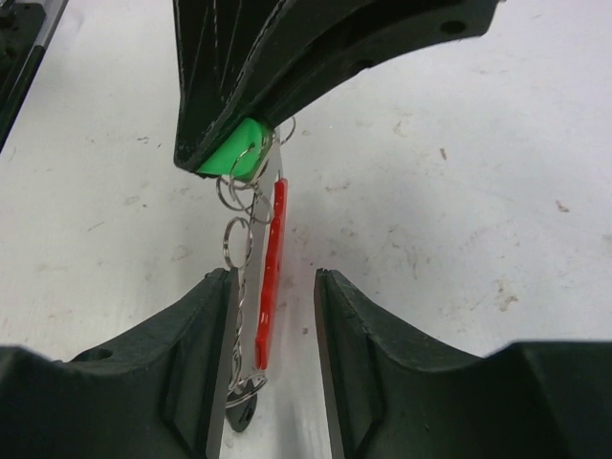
The estimated depth of the surface at (416, 257) from the camera is 10.9 inches.
The black-headed key at pixel (240, 413) lies at roughly 8.1 inches from the camera.
The photo places the surface at (406, 181) at a depth of 12.4 inches.
